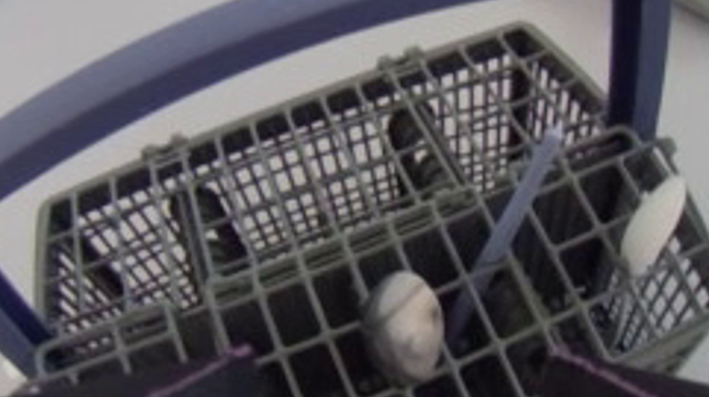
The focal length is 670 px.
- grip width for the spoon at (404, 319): 2.2cm.
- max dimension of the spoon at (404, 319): 3.1cm.
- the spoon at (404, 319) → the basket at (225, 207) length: 9.8cm.
